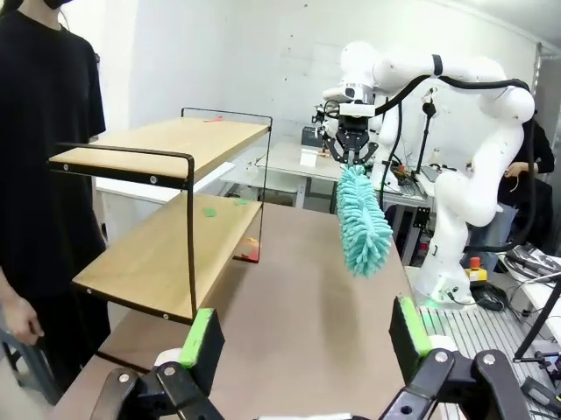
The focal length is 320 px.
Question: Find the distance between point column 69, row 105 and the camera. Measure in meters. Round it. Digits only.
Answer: 0.54

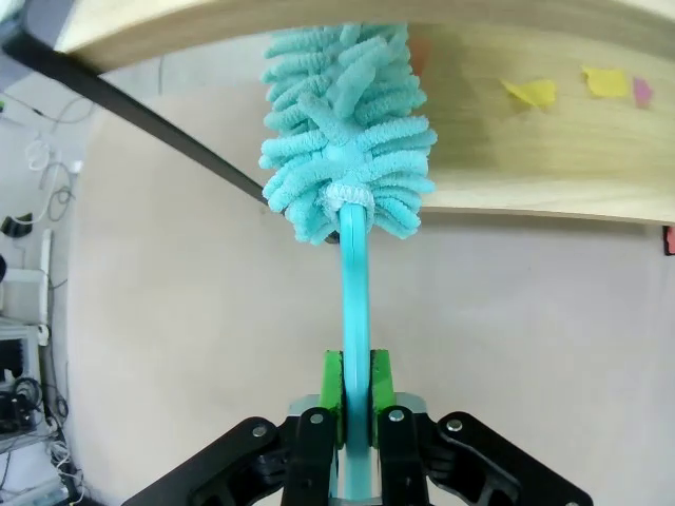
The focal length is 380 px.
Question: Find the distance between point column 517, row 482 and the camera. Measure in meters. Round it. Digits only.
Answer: 0.07

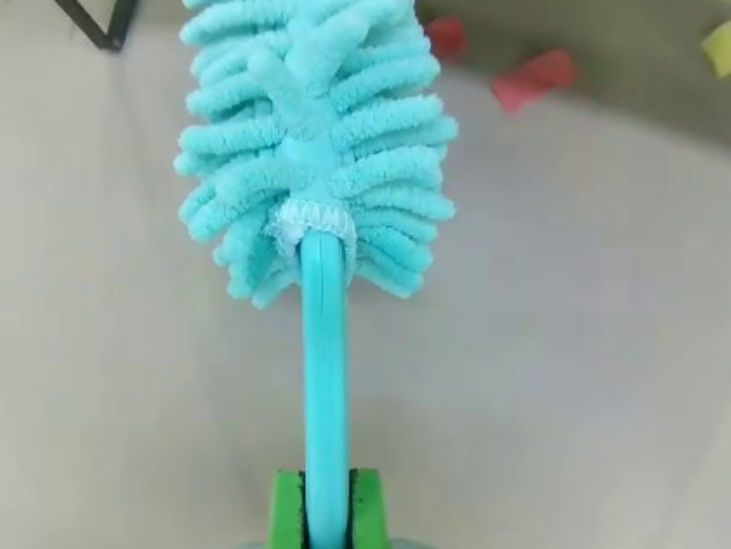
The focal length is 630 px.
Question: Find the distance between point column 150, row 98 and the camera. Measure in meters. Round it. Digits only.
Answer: 0.32

